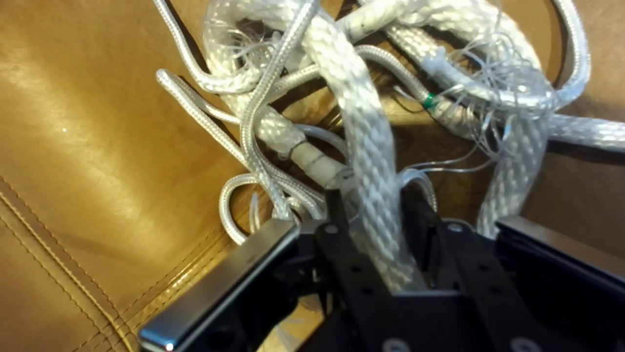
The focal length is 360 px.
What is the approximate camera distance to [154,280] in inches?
8.49

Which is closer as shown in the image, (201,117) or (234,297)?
(234,297)

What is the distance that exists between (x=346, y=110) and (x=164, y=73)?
12.2 cm

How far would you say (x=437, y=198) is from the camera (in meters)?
0.20

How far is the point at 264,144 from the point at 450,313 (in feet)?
0.48

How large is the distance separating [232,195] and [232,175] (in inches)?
0.48

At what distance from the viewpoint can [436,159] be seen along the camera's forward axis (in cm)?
19.7

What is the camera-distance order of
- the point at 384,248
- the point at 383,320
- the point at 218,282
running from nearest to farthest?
1. the point at 383,320
2. the point at 218,282
3. the point at 384,248

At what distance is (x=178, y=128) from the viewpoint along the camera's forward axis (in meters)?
0.22

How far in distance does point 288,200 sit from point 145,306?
10.8cm

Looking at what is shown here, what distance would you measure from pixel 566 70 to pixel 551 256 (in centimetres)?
12.9

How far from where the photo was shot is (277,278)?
0.11 m

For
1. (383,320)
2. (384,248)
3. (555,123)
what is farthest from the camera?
(555,123)

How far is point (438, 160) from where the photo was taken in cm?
19.7

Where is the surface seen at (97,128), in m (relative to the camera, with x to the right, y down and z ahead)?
(-0.133, -0.029, 0.222)

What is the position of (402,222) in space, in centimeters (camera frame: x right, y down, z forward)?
(3.9, 2.0, 15.4)

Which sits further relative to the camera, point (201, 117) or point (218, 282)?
point (201, 117)

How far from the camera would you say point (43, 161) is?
21.7 centimetres

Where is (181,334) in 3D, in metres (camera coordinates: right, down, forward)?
(-0.028, 0.034, 0.077)

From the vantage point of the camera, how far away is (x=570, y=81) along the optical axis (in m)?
0.18

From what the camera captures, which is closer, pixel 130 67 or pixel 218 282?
pixel 218 282

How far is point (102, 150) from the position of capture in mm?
221

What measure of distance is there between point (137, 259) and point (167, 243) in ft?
0.07
